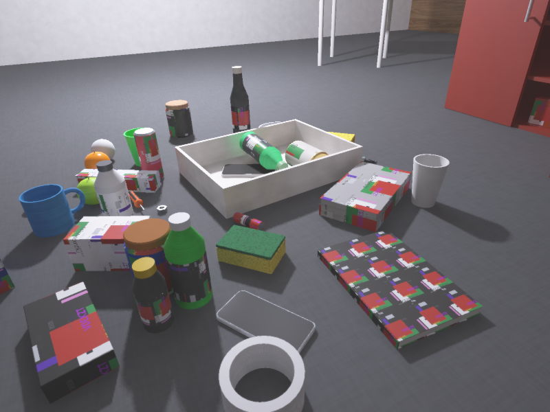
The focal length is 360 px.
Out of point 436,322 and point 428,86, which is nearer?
point 436,322

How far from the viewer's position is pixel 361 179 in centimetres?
85.1

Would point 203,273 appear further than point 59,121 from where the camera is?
No

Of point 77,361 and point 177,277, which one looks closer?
point 77,361

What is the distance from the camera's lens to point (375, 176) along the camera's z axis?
33.90 inches

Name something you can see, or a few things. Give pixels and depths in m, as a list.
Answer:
- bottle [151, 296]: 0.501 m
- ball [104, 147]: 1.065 m

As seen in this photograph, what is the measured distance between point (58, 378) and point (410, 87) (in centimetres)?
183.2

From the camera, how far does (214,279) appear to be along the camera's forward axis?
632mm

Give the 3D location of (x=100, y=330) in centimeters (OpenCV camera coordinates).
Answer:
(-23.9, 17.1, 49.8)

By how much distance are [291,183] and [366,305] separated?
0.39 m

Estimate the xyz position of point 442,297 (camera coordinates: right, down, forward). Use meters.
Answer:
(0.256, 0.140, 0.556)

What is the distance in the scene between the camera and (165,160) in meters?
1.10

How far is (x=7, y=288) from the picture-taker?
62.1 centimetres

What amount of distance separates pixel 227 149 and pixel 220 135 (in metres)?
0.23

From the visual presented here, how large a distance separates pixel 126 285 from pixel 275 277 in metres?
0.26

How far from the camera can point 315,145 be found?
3.619ft

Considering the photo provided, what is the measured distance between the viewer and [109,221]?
673 mm

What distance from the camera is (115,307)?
58.1 cm
